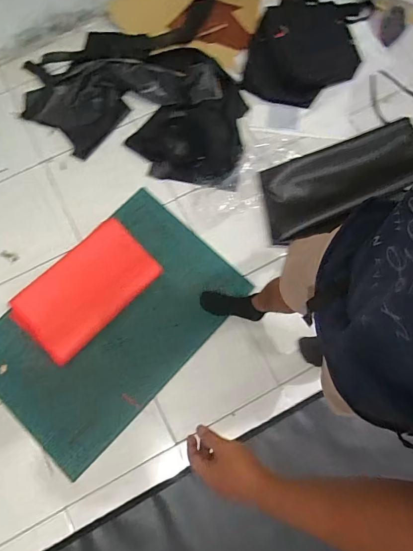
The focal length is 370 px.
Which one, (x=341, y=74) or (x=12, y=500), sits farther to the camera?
(x=341, y=74)

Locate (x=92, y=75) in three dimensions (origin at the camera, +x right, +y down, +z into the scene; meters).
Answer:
(-0.465, -0.823, 1.571)

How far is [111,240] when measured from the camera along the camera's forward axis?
142.9cm

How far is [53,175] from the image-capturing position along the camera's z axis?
1.504 metres

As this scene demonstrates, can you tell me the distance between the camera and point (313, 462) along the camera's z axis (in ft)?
3.705

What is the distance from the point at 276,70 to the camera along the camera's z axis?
1584mm

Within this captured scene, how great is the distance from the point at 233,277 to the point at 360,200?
561 mm

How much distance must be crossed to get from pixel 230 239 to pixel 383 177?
0.640 metres

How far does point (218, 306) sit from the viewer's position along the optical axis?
1.333 meters

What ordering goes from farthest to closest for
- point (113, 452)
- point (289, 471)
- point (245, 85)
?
1. point (245, 85)
2. point (113, 452)
3. point (289, 471)

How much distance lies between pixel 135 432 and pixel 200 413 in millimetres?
226

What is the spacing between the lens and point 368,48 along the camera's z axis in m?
1.616

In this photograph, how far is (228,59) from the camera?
1.619 m

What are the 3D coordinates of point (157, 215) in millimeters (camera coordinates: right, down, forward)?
(-186, -231, 1459)

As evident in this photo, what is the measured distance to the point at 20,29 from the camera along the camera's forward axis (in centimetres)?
157.5

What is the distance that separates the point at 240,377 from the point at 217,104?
106.2 centimetres

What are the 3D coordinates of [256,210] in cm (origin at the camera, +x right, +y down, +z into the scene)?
(19.1, -24.5, 141.5)

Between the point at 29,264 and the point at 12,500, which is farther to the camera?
the point at 29,264

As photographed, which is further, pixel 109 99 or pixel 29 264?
pixel 109 99

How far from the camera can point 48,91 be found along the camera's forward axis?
5.223ft

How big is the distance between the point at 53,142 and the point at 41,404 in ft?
3.329

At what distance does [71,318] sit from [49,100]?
920mm

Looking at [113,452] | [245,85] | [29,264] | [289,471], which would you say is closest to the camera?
[289,471]
